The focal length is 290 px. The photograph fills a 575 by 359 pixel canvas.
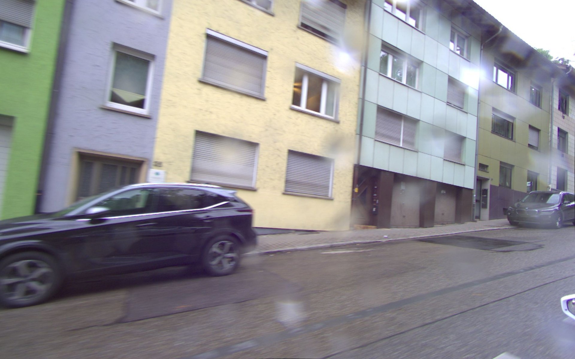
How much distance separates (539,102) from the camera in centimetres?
1956

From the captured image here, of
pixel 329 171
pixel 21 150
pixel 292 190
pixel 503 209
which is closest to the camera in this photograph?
pixel 21 150

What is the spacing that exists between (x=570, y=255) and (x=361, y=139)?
21.9 ft

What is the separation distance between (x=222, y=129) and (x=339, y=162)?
4.47 m

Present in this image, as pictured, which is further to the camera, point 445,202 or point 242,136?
point 445,202

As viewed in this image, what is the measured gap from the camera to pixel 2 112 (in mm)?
6336

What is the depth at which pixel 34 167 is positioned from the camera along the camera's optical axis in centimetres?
641

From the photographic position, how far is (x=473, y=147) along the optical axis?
15383mm

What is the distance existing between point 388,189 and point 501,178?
10467mm

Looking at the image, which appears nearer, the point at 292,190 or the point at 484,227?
the point at 292,190

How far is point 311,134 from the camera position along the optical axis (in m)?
10.2

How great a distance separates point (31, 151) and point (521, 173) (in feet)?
75.8

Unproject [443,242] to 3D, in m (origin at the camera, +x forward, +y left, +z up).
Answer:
(8.24, -4.31, -1.63)

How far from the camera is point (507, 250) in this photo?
6988 mm

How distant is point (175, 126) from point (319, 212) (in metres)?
5.40

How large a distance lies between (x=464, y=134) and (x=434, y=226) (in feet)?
19.6

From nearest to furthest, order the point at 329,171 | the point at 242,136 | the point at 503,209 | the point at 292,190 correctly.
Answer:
the point at 242,136, the point at 292,190, the point at 329,171, the point at 503,209

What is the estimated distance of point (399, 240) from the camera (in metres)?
8.74

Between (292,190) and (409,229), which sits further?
(409,229)

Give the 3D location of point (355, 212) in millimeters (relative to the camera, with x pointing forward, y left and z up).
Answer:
(12652, -2804, -1261)

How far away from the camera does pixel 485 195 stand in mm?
16023

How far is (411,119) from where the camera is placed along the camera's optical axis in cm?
1316

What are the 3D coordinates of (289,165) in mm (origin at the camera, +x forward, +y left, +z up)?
(9881, 7, 518)
